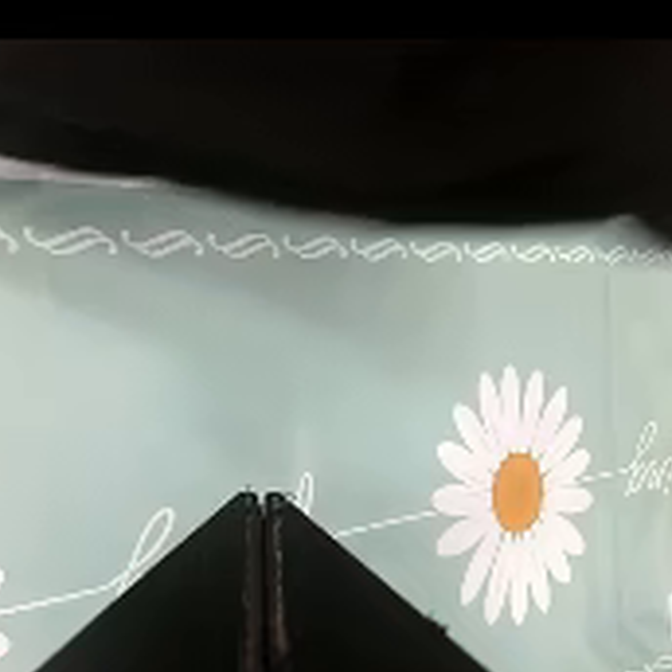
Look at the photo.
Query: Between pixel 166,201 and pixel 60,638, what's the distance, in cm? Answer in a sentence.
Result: distance from pixel 166,201 to pixel 60,638 is roughly 15.0 cm
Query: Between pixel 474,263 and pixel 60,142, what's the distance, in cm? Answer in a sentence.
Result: distance from pixel 474,263 to pixel 60,142 is roughly 20.5 cm
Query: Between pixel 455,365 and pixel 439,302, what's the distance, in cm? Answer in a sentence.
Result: distance from pixel 455,365 to pixel 439,302 is roughly 2.9 cm
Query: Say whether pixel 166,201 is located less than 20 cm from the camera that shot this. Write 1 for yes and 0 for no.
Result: 0
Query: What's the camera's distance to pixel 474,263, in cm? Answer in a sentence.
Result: Pixel 474,263 is at a depth of 43.3 cm.
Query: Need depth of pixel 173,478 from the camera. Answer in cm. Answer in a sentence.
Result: Pixel 173,478 is at a depth of 32.2 cm.
